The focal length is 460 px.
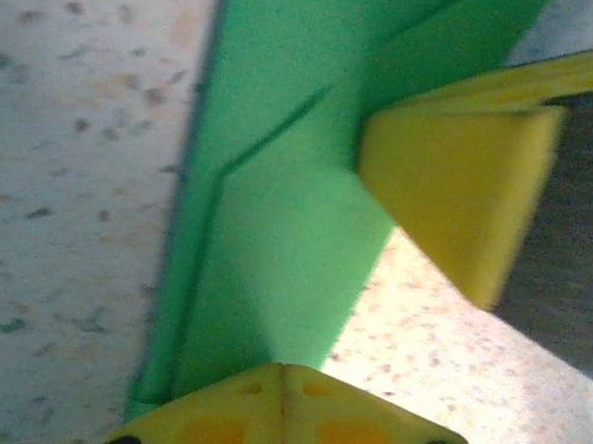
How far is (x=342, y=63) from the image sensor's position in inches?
3.46

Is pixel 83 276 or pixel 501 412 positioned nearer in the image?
pixel 83 276

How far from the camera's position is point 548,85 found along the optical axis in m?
0.077

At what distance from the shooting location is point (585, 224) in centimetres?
6.8

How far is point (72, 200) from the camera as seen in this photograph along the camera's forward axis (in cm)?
6.7

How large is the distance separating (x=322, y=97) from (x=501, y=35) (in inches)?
2.17

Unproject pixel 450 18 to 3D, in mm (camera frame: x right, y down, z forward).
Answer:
(33, -44, 101)

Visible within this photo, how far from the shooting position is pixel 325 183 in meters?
0.094

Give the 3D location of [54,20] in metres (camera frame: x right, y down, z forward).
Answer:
(-0.032, -0.027, 0.059)

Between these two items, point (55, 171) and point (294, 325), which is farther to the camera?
point (294, 325)

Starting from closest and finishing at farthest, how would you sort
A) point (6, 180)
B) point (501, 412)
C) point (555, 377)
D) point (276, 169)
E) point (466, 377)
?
point (6, 180) → point (276, 169) → point (466, 377) → point (501, 412) → point (555, 377)

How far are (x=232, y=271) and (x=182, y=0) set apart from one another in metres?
0.046

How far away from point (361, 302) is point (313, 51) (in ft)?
0.203

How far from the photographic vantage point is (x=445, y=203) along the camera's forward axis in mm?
80

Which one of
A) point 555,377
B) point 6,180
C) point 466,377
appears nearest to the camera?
point 6,180

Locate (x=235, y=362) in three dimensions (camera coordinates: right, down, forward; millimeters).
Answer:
(-12, 28, 90)

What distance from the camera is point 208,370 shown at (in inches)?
3.42

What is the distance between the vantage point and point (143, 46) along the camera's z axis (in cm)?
6.7

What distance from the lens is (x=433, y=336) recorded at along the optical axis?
143mm

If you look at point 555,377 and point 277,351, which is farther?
point 555,377

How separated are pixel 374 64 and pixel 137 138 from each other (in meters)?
0.049

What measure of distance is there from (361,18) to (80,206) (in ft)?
0.200
